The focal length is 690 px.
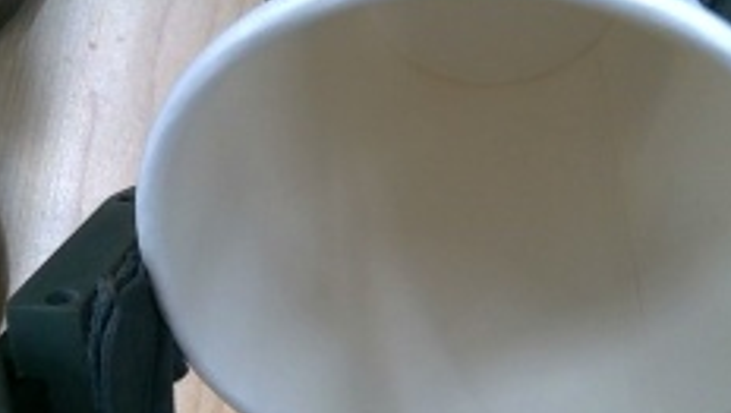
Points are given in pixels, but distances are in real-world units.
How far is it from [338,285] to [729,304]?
50 mm

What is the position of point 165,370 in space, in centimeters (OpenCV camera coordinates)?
(-2.4, 2.0, 8.3)

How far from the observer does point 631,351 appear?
87 millimetres

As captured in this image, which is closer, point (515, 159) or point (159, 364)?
point (159, 364)

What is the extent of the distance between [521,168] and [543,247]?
0.02m

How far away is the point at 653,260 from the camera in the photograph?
89 millimetres

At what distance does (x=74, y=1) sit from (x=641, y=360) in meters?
0.18

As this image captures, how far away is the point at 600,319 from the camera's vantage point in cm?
9.2

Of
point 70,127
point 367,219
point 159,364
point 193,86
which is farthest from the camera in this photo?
point 70,127

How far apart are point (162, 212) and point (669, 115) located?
0.07 metres

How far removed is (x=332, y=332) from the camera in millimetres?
94

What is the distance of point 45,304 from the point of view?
0.07 meters

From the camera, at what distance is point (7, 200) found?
7.12 inches

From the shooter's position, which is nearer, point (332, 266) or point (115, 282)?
point (115, 282)

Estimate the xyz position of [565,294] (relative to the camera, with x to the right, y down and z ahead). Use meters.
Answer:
(0.028, 0.013, 0.098)

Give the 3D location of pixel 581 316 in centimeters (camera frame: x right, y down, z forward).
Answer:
(3.0, 1.5, 9.4)

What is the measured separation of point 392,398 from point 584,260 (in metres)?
0.03

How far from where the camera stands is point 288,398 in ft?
0.28

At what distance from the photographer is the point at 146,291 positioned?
0.257 feet

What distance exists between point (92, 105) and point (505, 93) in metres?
0.12

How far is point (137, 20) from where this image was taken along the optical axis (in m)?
0.20

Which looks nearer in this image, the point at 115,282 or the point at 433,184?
the point at 115,282

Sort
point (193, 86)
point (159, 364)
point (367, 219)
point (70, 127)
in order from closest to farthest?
point (193, 86)
point (159, 364)
point (367, 219)
point (70, 127)
